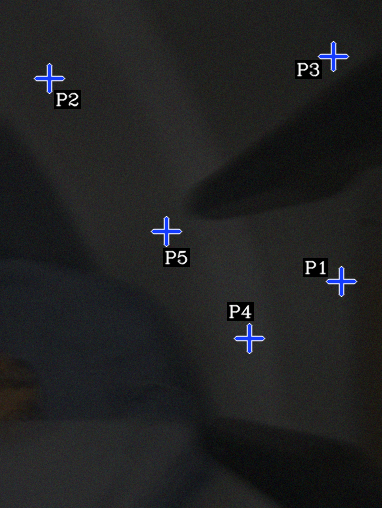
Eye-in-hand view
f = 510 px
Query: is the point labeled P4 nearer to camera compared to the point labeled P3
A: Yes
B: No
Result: A: Yes
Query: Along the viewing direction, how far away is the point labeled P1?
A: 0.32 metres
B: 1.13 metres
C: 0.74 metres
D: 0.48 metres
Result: A: 0.32 metres
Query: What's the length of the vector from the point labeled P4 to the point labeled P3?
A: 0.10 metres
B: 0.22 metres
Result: B: 0.22 metres
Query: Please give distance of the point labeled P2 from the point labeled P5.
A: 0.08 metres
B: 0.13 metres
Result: A: 0.08 metres
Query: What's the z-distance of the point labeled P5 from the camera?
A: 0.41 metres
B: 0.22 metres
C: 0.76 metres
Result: B: 0.22 metres
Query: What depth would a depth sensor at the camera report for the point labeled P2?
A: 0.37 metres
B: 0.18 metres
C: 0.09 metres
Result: B: 0.18 metres
